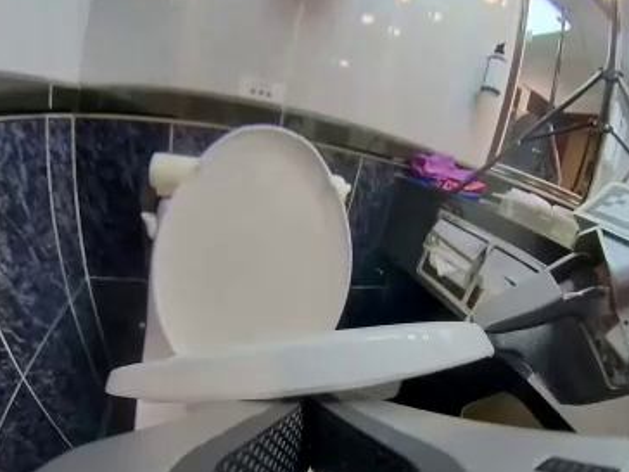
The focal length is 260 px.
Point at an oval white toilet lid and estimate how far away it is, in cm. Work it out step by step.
Location: (251, 249)
Opposite edges: (154, 254), (346, 219)
Apparent size = √((346 - 154)² + (254 - 219)²) = 195 px
Actual size ≈ 33.5 cm
Distance = focal length · actual size / apparent size = 260 · 33.5 / 195 = 44.7 cm
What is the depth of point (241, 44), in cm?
45.7
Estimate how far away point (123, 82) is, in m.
0.423
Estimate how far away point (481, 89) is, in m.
0.623
